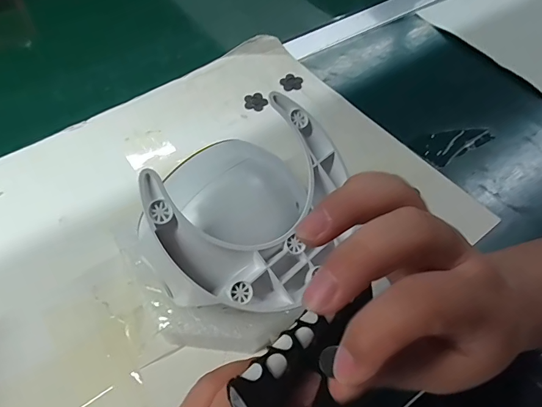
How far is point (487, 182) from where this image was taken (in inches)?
15.01

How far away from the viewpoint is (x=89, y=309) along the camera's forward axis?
1.020 ft

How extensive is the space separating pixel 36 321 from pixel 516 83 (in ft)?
1.754

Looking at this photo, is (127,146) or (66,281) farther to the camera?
(127,146)

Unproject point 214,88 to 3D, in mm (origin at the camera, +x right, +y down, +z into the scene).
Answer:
(-66, -135, 469)

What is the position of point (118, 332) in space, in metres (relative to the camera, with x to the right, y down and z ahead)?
(-0.115, 0.097, 0.300)

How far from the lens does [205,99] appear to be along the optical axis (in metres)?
0.456

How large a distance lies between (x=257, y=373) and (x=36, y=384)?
0.668 feet

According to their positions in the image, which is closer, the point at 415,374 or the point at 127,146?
the point at 415,374

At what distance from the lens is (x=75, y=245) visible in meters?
0.345

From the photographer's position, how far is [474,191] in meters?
0.377

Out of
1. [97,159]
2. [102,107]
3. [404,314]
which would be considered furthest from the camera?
[102,107]

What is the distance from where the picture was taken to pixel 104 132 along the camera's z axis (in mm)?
418

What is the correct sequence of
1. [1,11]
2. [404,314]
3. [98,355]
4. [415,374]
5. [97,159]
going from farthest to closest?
1. [1,11]
2. [97,159]
3. [98,355]
4. [415,374]
5. [404,314]

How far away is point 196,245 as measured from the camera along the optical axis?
20.1cm

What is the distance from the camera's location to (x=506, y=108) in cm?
43.8

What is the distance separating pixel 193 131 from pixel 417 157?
0.233m

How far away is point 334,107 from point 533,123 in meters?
0.210

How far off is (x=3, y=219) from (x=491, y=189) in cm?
45.1

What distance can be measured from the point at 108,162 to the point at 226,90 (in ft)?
0.518

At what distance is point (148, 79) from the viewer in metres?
0.489

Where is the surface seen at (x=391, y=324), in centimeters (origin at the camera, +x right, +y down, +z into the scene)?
(3.7, 3.7, 12.4)

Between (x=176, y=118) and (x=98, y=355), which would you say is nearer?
(x=98, y=355)
